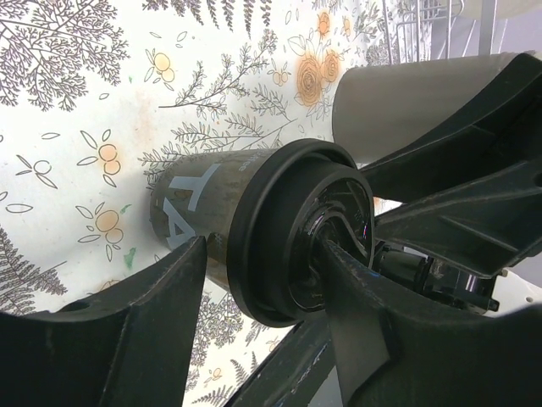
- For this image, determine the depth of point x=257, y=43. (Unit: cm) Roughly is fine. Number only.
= 24
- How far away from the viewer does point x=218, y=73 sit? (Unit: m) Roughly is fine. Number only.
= 0.22
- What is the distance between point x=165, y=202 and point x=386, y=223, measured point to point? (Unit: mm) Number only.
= 117
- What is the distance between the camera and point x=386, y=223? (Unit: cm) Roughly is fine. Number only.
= 17
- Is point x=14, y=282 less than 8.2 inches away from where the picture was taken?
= yes
